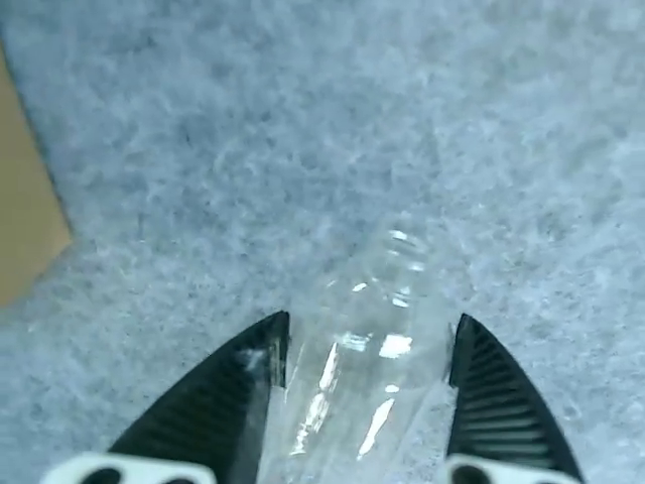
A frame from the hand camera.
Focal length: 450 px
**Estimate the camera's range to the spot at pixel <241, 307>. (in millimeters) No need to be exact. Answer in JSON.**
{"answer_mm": 141}

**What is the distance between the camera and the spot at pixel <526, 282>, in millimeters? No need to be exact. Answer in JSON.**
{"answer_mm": 130}

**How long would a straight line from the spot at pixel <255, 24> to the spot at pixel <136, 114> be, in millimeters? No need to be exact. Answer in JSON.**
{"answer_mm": 38}

